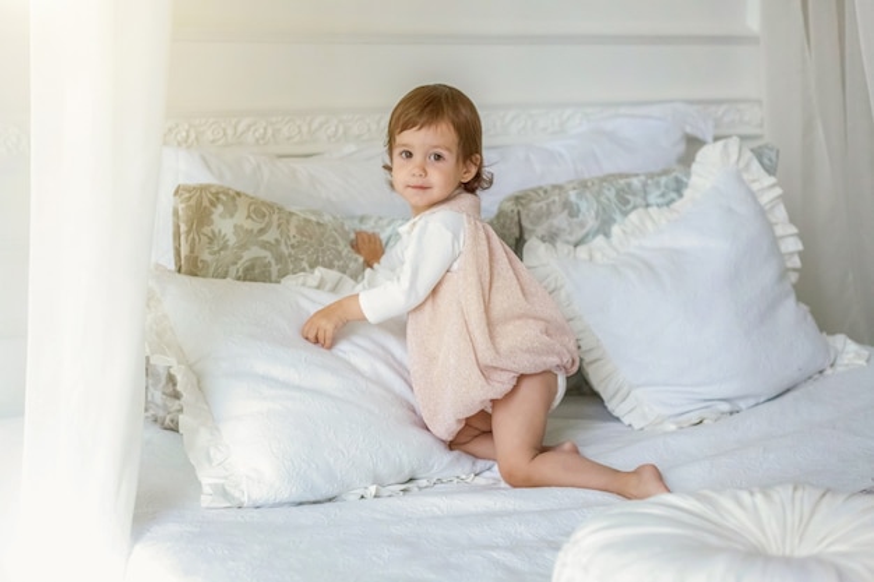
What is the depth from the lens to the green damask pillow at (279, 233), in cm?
215.8
